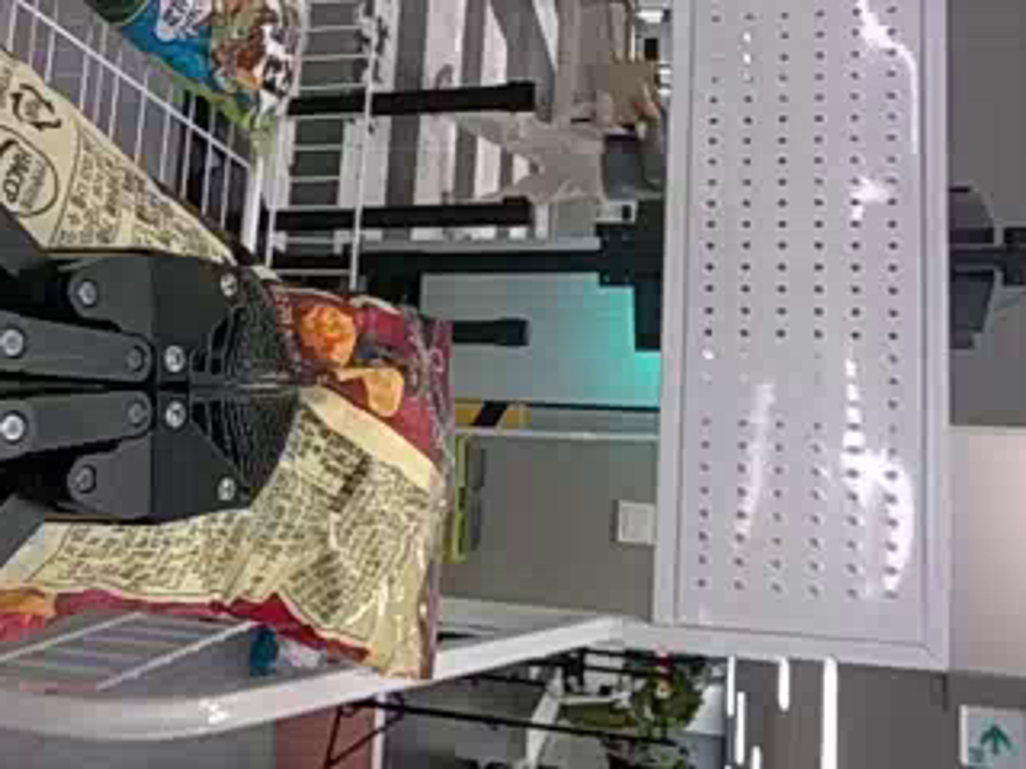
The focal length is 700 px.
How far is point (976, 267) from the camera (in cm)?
131.9
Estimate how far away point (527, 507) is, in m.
2.16
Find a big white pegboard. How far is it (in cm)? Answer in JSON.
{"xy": [803, 322], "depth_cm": 50.7}
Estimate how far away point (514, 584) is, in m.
2.14
